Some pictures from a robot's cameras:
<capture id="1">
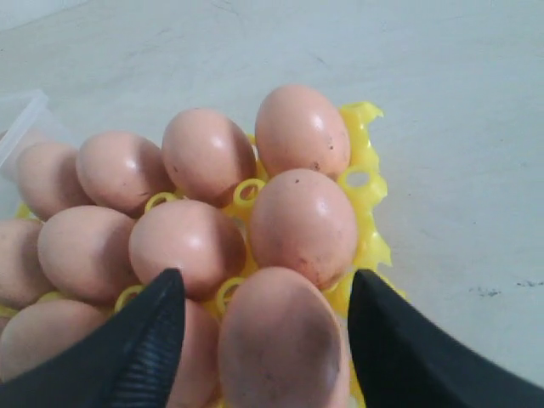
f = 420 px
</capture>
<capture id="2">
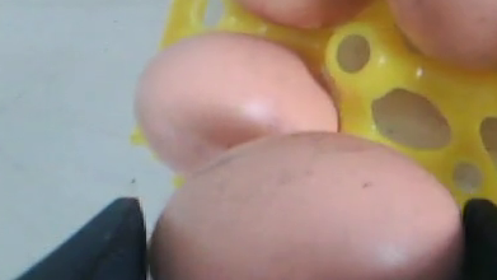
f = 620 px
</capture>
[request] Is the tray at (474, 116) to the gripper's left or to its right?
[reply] Measured against the claw, the tray at (474, 116) lies right.
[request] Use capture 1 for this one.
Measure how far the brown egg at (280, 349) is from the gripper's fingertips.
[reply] Distance from the claw tips to the brown egg at (280, 349) is estimated at 0.6 inches.
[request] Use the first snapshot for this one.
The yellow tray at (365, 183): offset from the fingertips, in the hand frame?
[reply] Your fingertips get to the yellow tray at (365, 183) if you move the hand 1.6 inches to the right, 0.4 inches up and 2.5 inches forward.
